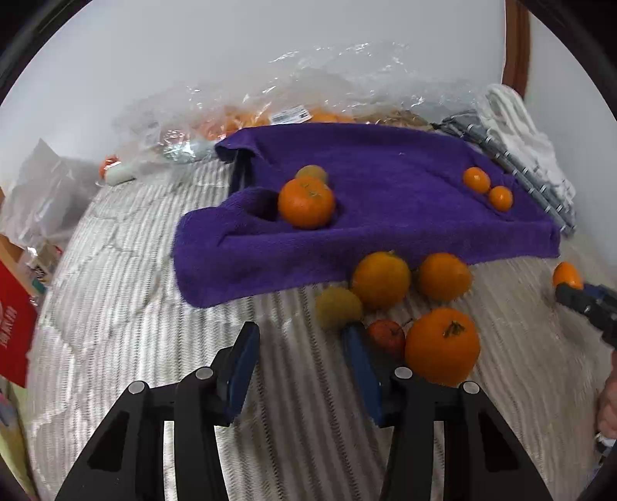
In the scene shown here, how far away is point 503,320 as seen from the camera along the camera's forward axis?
12.7 cm

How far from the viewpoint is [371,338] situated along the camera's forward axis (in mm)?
100

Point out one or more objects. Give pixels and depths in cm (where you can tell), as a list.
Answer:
- greenish fruit [312,174]
- purple towel [386,216]: 18.7 cm
- red box [16,328]
- mandarin [307,202]: 15.5 cm
- big orange [442,347]: 8.7 cm
- small red fruit [388,337]: 10.8 cm

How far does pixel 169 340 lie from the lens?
123mm

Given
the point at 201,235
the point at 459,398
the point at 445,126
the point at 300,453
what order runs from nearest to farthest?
the point at 459,398
the point at 300,453
the point at 201,235
the point at 445,126

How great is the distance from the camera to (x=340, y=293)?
12.2 centimetres

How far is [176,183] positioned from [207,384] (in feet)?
0.814

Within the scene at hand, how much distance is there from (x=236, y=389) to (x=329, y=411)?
0.052m

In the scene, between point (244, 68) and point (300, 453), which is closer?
point (300, 453)

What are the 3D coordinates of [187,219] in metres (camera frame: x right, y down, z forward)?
(-0.068, -0.028, 0.124)

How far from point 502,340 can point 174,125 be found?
1.376ft

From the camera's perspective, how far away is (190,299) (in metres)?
0.133

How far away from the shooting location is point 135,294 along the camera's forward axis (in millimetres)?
143

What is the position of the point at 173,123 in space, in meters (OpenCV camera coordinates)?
(-0.181, -0.199, 0.246)

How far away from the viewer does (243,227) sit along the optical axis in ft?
0.420

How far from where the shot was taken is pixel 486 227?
136 millimetres

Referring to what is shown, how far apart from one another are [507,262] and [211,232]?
245 mm

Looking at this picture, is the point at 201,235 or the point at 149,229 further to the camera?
the point at 149,229
